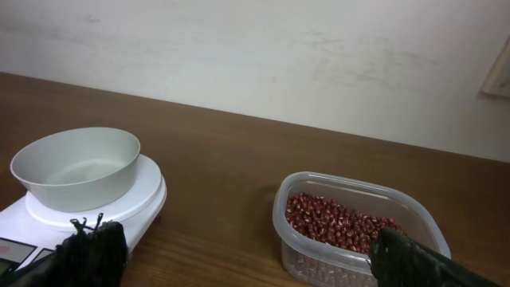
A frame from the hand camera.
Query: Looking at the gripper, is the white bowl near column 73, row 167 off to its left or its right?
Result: left
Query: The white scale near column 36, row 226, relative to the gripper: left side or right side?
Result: left
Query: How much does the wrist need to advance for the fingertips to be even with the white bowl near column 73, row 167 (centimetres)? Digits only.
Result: 20.7
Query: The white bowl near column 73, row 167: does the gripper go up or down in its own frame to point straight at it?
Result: down
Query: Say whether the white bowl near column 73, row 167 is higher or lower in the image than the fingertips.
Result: higher
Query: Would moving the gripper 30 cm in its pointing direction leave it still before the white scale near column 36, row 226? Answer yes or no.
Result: no
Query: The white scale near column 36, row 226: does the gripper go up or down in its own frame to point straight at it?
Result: down
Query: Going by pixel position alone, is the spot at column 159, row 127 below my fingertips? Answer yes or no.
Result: no
